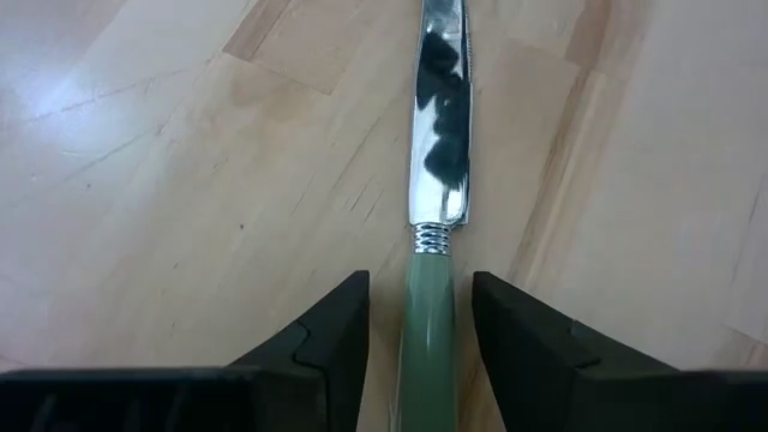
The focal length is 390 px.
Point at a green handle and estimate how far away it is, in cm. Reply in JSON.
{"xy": [427, 366], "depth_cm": 9.5}
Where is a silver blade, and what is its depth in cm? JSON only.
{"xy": [441, 133], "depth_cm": 11.4}
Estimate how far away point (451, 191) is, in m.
0.109
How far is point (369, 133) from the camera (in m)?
0.125
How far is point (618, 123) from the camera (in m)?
0.124
